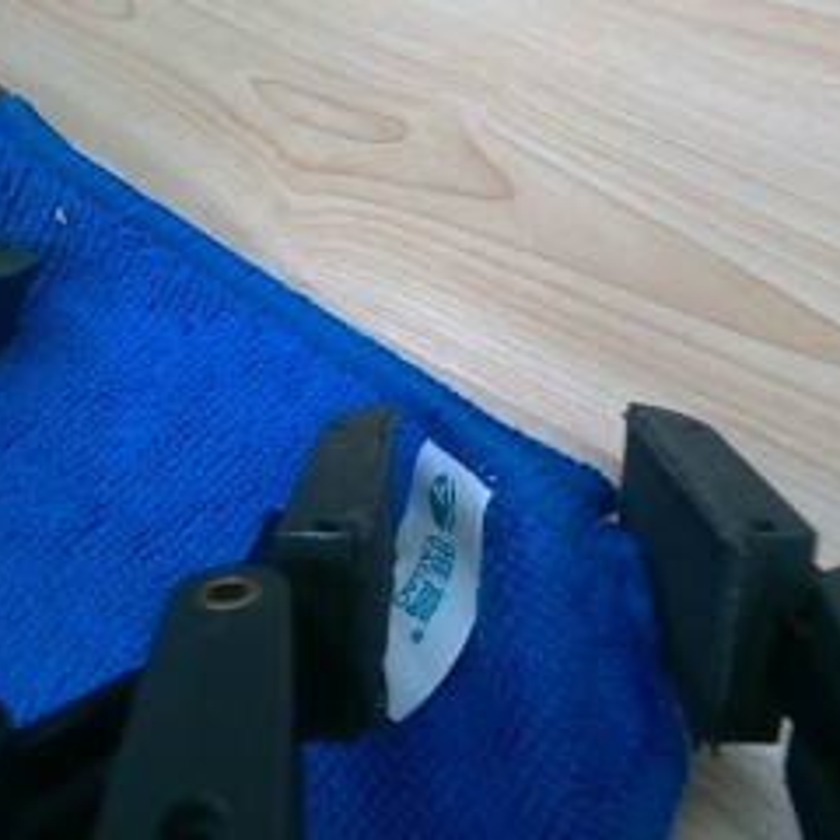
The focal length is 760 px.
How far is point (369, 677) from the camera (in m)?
0.07
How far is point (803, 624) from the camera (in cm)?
6.7
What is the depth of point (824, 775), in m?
0.06
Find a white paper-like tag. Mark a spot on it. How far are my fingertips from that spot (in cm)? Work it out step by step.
Where the fingertips would meet: at (502, 463), depth ≈ 11.2 cm
White paper-like tag: at (435, 579), depth ≈ 9.0 cm
Ahead = object depth − fingertip depth = 9.0 − 11.2 = -2.2 cm
Right of the fingertips ≈ -1.0 cm
Down from the fingertips ≈ 1.2 cm
Straight-line distance = √(ahead² + right² + down²) = √((-2.2)² + (-1.0)² + 1.2²) = 2.7 cm
